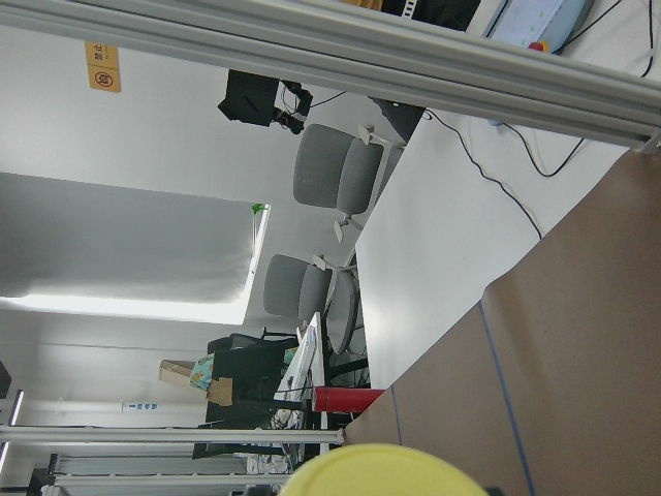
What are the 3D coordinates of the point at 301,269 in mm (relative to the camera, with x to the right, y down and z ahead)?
(-205, 152, 3188)

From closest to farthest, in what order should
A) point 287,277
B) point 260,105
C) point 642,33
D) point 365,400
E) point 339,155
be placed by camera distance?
1. point 642,33
2. point 260,105
3. point 365,400
4. point 339,155
5. point 287,277

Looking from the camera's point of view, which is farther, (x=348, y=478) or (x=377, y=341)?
(x=377, y=341)

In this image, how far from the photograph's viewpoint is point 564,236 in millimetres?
626

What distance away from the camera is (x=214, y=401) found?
2.13 m

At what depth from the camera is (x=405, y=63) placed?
0.39 meters

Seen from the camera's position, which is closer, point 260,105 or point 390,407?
point 390,407

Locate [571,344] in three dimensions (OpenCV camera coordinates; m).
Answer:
(0.300, 0.123, 0.597)

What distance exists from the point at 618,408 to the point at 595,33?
1.875 feet

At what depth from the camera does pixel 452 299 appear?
1.09 metres

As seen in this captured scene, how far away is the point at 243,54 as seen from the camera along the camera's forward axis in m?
0.39

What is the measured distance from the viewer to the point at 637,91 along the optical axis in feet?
1.43

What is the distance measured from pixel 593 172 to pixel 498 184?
0.24 m

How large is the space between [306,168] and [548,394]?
2006mm

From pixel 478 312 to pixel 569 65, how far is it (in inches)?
18.45

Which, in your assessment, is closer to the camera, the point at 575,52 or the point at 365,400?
the point at 575,52

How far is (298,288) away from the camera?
319.8 centimetres

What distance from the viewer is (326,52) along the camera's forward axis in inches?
15.13

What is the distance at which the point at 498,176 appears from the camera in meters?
0.97

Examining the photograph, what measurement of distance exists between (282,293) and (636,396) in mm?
2761

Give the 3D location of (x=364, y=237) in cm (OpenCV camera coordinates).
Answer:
(11.7, -3.4, 173.3)

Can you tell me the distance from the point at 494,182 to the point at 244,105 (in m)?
0.62

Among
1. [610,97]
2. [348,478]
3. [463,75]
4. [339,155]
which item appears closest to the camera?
[348,478]
